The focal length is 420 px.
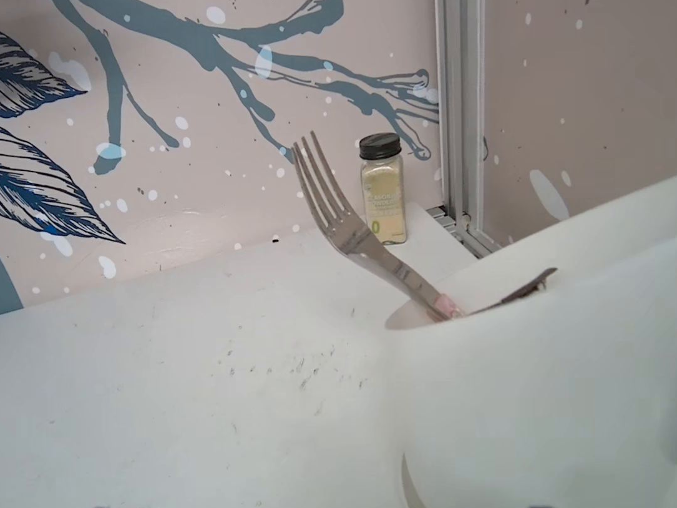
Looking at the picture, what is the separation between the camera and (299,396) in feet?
1.008

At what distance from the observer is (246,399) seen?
12.18 inches

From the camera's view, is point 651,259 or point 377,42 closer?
point 651,259

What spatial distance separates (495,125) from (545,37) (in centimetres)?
10.0

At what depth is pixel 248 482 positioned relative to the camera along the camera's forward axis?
0.822 ft

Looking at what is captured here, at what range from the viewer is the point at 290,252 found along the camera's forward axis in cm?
50.5

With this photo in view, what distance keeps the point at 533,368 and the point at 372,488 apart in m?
0.156

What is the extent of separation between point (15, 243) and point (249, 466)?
0.442m

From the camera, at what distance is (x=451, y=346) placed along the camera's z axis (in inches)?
5.25

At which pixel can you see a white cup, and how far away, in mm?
(560, 403), 126 mm

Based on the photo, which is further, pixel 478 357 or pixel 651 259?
pixel 478 357

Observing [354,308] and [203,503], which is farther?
[354,308]

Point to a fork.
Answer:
(339,216)

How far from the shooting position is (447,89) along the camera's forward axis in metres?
0.539

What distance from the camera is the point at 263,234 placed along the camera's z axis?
55.5 cm

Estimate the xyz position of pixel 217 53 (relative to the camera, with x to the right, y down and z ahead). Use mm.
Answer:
(-136, -206, 478)

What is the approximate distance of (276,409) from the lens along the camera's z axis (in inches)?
11.75

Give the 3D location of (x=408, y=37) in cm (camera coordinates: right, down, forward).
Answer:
(7.8, -23.0, 51.0)

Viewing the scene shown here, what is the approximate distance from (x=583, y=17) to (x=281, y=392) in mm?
372
